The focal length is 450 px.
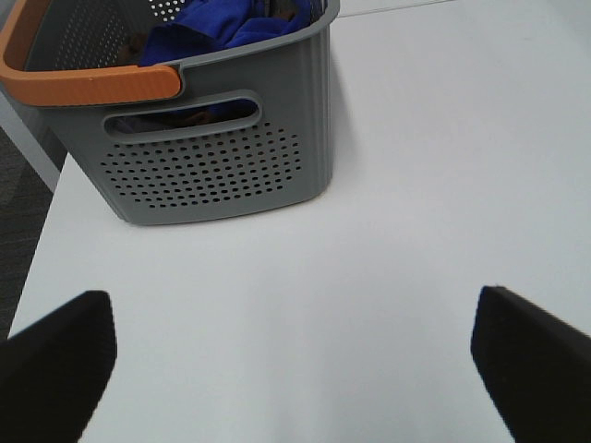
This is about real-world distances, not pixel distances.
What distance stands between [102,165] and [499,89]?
45.1cm

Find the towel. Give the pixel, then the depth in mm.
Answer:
(226, 22), 524 mm

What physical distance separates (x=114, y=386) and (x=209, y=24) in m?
0.38

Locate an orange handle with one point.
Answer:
[88, 83]

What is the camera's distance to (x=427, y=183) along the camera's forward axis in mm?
468

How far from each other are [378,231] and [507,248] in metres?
0.11

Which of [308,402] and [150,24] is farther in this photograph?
[150,24]

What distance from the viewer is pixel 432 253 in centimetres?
41.5

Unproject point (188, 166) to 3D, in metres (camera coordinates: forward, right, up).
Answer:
(0.393, -0.090, 0.030)

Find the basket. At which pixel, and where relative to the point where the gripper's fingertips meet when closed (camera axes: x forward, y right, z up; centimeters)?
[223,166], offset (27.7, -6.2, 6.2)

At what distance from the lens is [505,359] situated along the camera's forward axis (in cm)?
10.7

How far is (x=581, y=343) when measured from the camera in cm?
8.9

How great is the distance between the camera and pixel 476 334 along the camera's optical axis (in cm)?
12.1

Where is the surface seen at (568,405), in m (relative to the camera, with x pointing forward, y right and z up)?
(0.085, 0.051, -0.038)

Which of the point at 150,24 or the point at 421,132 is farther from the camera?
the point at 150,24

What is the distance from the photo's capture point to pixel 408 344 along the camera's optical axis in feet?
1.19

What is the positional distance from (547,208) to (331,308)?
0.746ft

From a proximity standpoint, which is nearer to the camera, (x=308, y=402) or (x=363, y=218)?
(x=308, y=402)

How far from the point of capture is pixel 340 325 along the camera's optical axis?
1.246 ft

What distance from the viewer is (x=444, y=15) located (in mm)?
669
